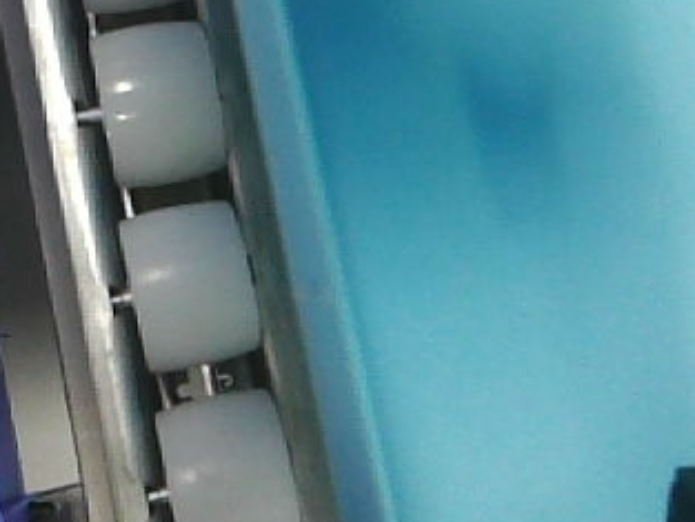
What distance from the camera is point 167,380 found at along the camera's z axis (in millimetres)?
208

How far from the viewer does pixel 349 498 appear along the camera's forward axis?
0.159 m

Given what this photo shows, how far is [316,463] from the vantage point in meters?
0.191

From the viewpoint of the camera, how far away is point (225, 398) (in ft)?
0.676

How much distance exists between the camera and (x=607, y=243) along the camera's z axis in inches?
8.41

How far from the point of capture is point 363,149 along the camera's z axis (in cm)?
21.7

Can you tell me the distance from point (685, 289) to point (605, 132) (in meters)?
0.034

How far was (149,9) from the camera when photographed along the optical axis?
21.3 centimetres

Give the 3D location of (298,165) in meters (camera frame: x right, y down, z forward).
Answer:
(-0.007, -0.014, 0.160)

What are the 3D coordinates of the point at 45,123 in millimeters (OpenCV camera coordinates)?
(-58, -26, 207)

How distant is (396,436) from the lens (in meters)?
0.217

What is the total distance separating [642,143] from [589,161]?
1.1 cm

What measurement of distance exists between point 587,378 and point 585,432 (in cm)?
1.0

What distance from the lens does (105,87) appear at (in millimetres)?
204

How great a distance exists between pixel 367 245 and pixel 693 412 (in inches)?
2.74

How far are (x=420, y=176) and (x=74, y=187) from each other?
0.067 m

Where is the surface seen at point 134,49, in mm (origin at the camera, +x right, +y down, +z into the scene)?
(-40, -40, 206)

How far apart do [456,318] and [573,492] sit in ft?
0.130
